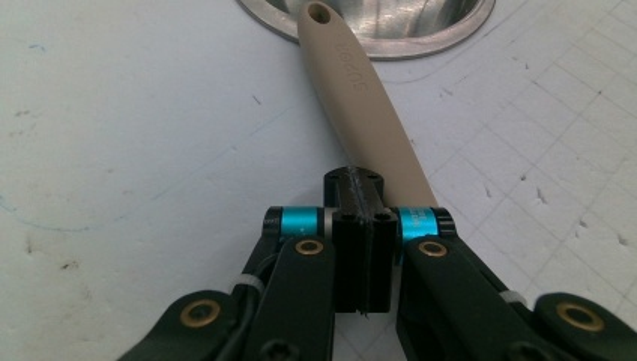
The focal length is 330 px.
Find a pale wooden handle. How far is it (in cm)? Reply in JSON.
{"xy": [350, 91], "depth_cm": 11.9}
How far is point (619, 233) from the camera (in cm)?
11.9
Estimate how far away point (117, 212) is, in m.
0.109
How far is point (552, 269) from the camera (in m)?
0.111
